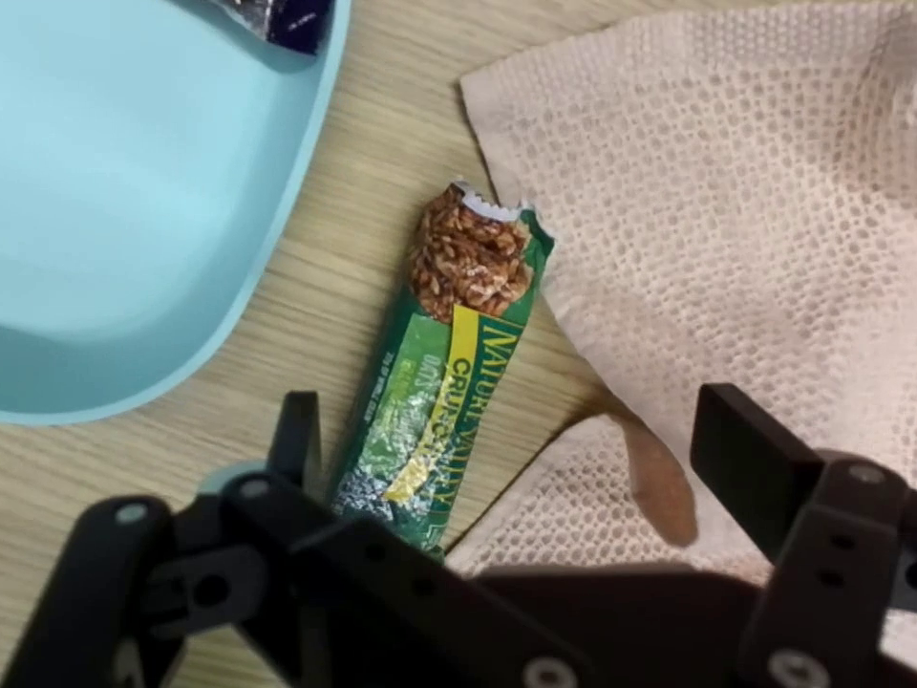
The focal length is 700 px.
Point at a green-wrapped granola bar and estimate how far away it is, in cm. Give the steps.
Pixel: (481, 247)
Opposite edges: (380, 343), (496, 385)
Apparent size = √((496 - 380)² + (385 - 343)²) = 123 px
Actual size ≈ 3.7 cm
Distance = focal length × actual size / apparent size = 700 × 3.7 / 123 = 21.1 cm
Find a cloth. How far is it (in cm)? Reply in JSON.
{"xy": [736, 149], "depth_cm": 22.3}
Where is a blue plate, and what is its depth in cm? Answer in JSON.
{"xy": [36, 154], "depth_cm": 20.5}
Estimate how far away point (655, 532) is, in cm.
26.1
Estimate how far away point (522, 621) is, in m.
0.08
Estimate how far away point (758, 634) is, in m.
0.07
